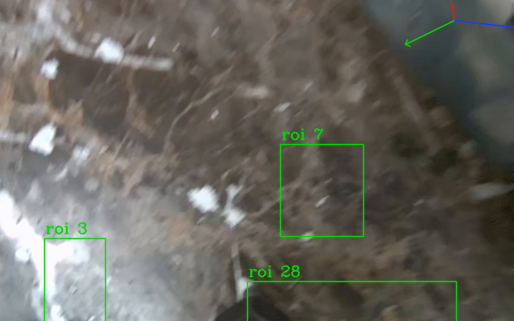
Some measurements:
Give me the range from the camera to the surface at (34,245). 132 millimetres
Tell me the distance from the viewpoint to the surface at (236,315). 99 millimetres
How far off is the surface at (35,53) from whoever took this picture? 134 millimetres
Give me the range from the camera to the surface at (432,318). 138 millimetres
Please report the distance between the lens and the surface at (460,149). 141 millimetres
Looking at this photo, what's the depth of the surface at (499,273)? 140 millimetres
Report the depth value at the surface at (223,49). 137 millimetres
